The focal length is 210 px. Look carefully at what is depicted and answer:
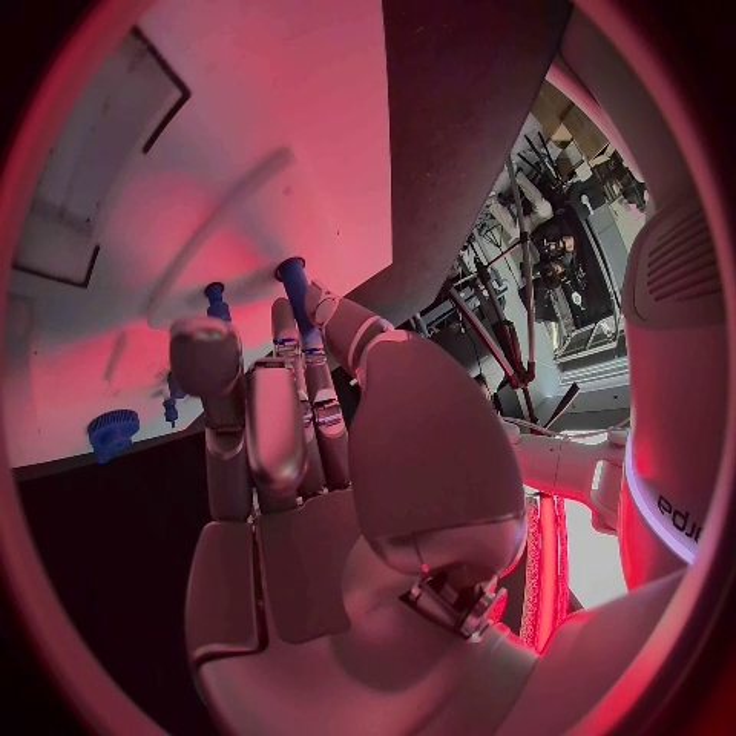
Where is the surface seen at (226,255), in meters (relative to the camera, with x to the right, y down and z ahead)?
(-0.072, -0.047, 0.089)

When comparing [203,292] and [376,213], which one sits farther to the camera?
[376,213]

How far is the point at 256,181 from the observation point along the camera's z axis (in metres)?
0.070

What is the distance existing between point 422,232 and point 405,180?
3.47 inches

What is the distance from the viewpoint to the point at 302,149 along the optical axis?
7.1 centimetres

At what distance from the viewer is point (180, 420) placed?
0.764 feet

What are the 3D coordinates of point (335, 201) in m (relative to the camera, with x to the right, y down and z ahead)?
(-0.017, -0.080, 0.109)

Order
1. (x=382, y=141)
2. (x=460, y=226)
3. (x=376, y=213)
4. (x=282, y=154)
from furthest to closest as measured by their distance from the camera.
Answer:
(x=460, y=226), (x=376, y=213), (x=382, y=141), (x=282, y=154)

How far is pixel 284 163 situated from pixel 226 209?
31 mm

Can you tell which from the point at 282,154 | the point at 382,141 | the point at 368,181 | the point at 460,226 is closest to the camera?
the point at 282,154

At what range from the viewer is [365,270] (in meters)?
0.209

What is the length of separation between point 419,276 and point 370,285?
0.120 meters

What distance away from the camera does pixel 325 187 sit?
0.316ft

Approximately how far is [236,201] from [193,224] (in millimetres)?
21

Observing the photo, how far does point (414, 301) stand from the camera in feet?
1.492

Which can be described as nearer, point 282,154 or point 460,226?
point 282,154

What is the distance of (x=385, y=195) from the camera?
0.128 metres

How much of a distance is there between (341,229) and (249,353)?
0.147 m

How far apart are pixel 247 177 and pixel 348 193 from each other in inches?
2.46

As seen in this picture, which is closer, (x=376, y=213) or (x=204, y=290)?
(x=204, y=290)

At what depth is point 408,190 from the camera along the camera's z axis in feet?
0.443

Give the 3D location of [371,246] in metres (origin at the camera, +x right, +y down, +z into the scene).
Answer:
(0.008, -0.088, 0.176)

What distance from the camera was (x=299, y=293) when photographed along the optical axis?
0.398 feet
